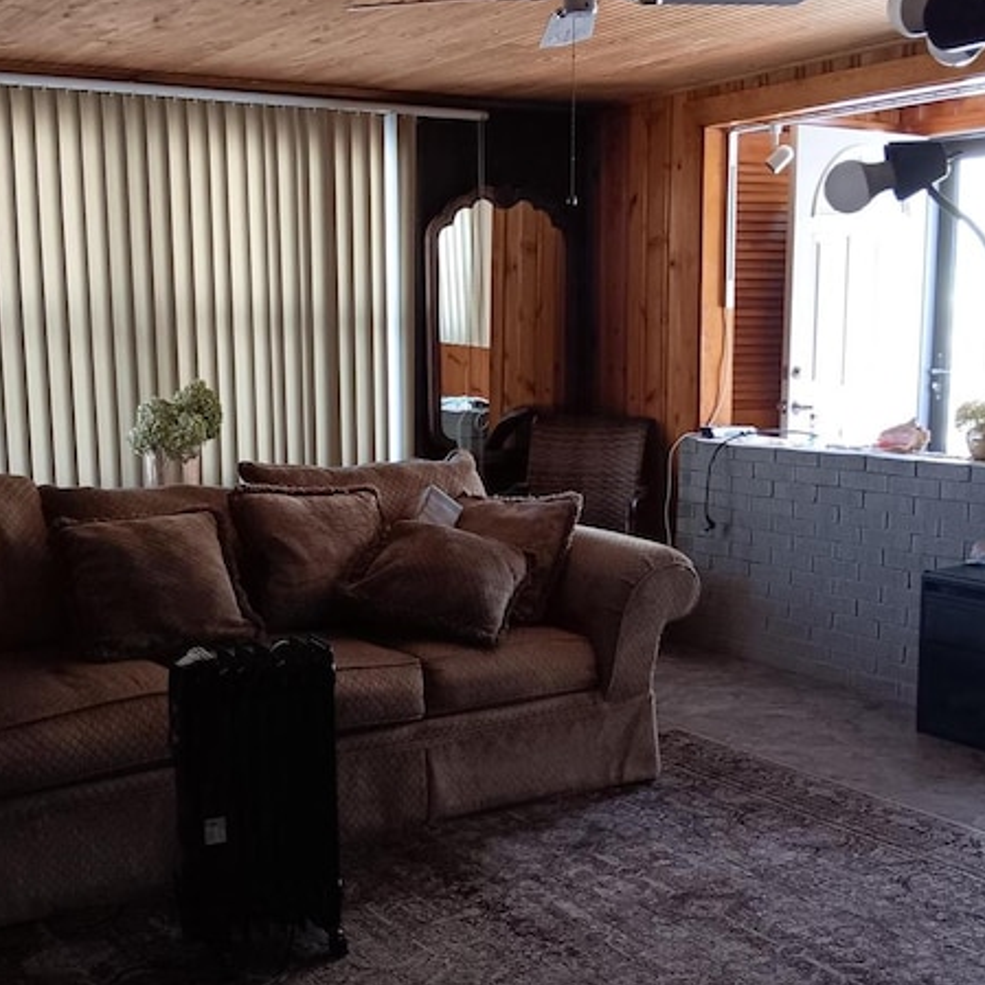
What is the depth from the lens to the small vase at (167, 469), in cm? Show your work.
Edges: (143, 470), (200, 472)
Actual size parallel to the image plane ~ 22.0 cm
Size in the image = sqrt((200 - 143)**2 + (472 - 470)**2) = 57 px
Focal length ~ 1450 px
Depth = focal length * actual size / size in the image = 1450 * 22.0 / 57 = 559.6 cm
